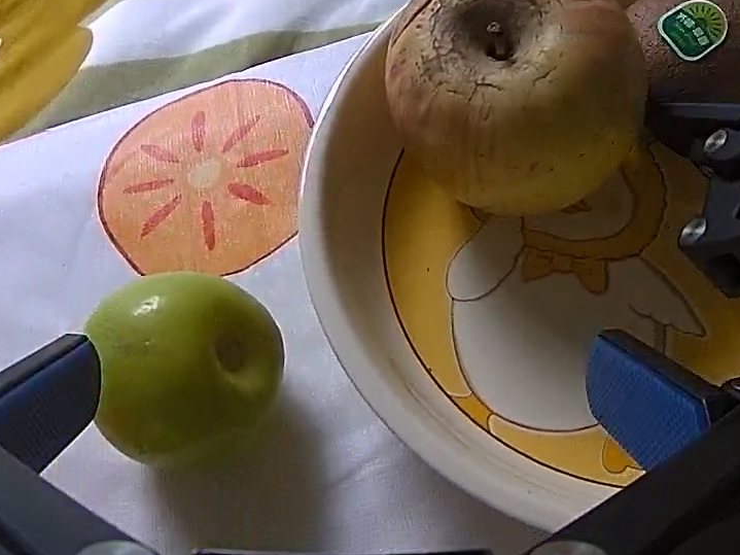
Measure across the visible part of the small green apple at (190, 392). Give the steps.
Actual size ~ 4.9 cm
Edge pixels: (176, 272), (199, 464)
Apparent size = sqrt((199 - 176)**2 + (464 - 272)**2) = 193 px
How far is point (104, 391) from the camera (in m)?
0.177
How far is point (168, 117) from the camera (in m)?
0.286
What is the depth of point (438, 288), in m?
0.218
